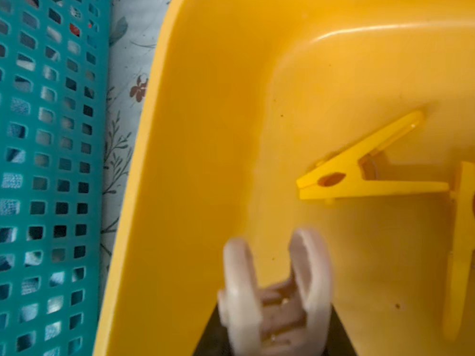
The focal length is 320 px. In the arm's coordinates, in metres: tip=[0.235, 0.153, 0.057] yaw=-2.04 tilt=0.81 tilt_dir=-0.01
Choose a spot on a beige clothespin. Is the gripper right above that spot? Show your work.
Beige clothespin: at (275, 300)
Where the gripper would land: (323, 286)
Offset right in the picture ≈ 0.008 m (as if seen from straight overhead; perspective puts the point's pixel left of the landing spot)
Offset up in the picture ≈ 0.009 m (as if seen from straight overhead; perspective puts the point's pixel below the landing spot)
Picture right, in the arm's axes = (cos(yaw), sin(yaw)) = (cos(-2.04), sin(-2.04)) = (-0.452, -0.892)
Picture up, in the arm's axes = (-sin(yaw), cos(yaw)) = (0.892, -0.452)
Move = offset right × picture right + offset up × picture up = 0.008 × (-0.452, -0.892) + 0.009 × (0.892, -0.452) = (0.004, -0.011) m
Target = tip + move = (0.235, 0.153) + (0.004, -0.011) = (0.239, 0.142) m
Length of the move = √(0.004² + (-0.011)²) = 0.012 m
Lined up (within 0.02 m)? 0.012 < 0.02, so yes
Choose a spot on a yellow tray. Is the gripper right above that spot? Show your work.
Yellow tray: at (218, 103)
Where the gripper would land: (323, 286)
Offset right in the picture ≈ -0.032 m
Offset up in the picture ≈ 0.069 m
Picture right, in the arm's axes = (cos(yaw), sin(yaw)) = (cos(-2.04), sin(-2.04)) = (-0.452, -0.892)
Picture up, in the arm's axes = (-sin(yaw), cos(yaw)) = (0.892, -0.452)
Move = offset right × picture right + offset up × picture up = -0.032 × (-0.452, -0.892) + 0.069 × (0.892, -0.452) = (0.076, -0.003) m
Target = tip + move = (0.235, 0.153) + (0.076, -0.003) = (0.311, 0.150) m
Length of the move = √(0.076² + (-0.003)²) = 0.076 m
Lined up (within 0.02 m)? 0.076 ≥ 0.02, so no
